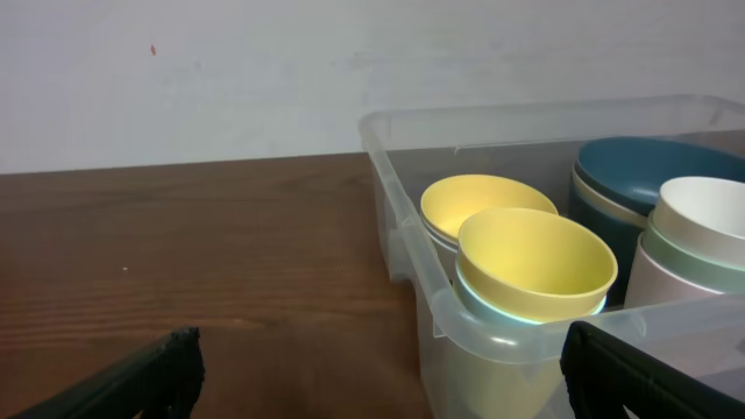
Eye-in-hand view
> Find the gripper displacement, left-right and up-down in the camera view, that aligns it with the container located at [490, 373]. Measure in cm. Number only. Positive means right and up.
5.5, -7.4
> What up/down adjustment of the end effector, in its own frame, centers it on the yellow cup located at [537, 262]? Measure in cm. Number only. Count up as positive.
-5.1
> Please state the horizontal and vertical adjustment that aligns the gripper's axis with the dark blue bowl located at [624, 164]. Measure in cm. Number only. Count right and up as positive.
26.8, -6.1
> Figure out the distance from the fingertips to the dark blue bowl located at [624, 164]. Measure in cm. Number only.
41.8
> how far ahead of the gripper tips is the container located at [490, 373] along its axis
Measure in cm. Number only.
5.5
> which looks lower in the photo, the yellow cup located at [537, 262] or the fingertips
the fingertips
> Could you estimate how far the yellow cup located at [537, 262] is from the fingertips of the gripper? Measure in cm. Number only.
15.6
